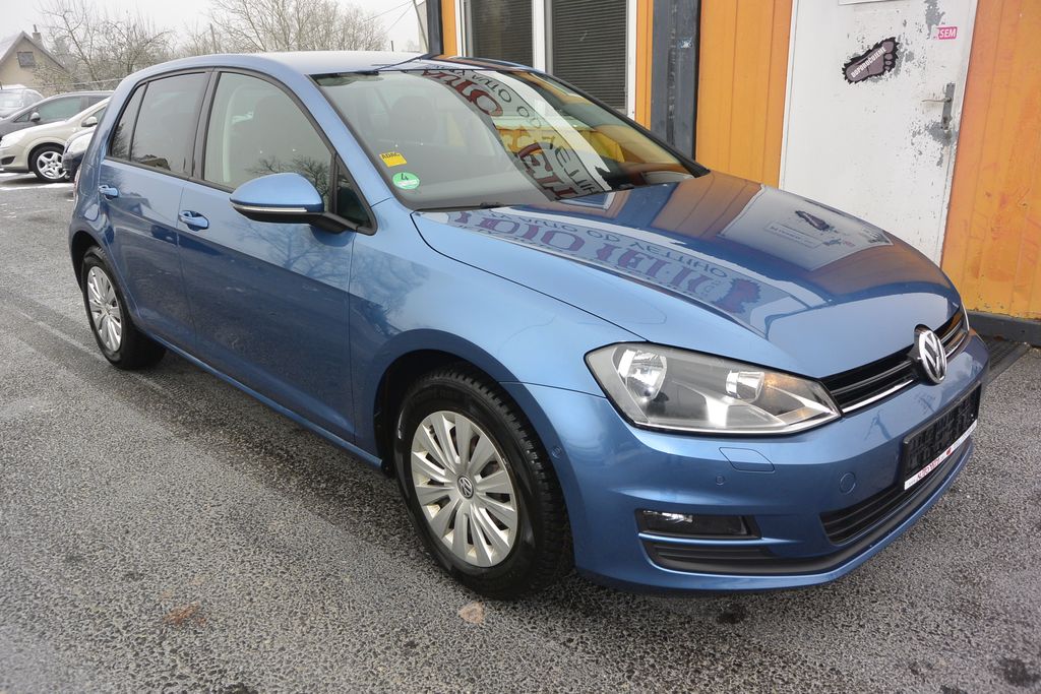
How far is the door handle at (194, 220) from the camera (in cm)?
268.6
